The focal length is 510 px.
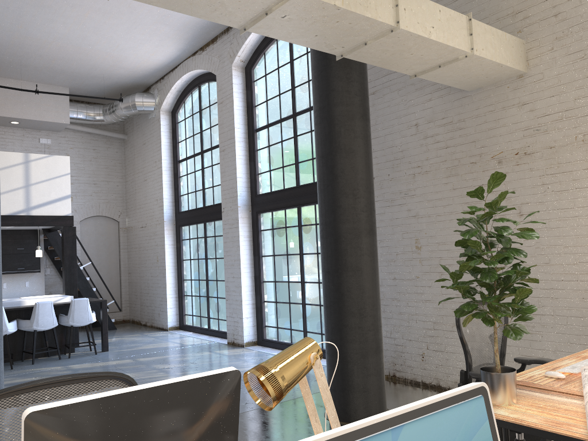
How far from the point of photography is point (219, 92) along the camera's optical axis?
29.4 ft

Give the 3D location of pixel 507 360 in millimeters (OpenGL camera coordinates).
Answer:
(1985, -1228, -4737)

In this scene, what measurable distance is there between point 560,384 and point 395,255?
10.6 ft

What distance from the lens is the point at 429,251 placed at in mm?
5427

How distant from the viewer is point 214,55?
29.8ft

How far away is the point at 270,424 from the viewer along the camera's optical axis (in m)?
4.50

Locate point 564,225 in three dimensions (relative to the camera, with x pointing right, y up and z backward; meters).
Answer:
(2.29, 0.02, -4.32)

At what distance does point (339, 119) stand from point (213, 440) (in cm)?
368

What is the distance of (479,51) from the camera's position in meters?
4.10

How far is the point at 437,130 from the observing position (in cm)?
533

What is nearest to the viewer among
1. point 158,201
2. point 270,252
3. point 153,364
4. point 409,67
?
point 409,67

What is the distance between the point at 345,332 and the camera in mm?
4447

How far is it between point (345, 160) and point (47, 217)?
21.9ft

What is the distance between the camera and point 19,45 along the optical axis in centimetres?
901

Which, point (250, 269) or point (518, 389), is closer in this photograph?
point (518, 389)

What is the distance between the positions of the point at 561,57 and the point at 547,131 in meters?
0.63

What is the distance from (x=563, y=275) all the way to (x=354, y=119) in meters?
2.23

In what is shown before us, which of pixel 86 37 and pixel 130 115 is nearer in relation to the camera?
pixel 86 37

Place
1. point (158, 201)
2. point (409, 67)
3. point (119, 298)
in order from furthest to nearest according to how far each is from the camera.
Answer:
point (119, 298)
point (158, 201)
point (409, 67)

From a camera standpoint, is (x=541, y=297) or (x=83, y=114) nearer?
(x=541, y=297)

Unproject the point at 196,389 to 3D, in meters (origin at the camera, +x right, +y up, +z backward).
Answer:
(-0.23, -0.37, -1.18)

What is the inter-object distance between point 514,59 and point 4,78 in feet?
33.2

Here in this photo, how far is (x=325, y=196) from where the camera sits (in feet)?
15.1
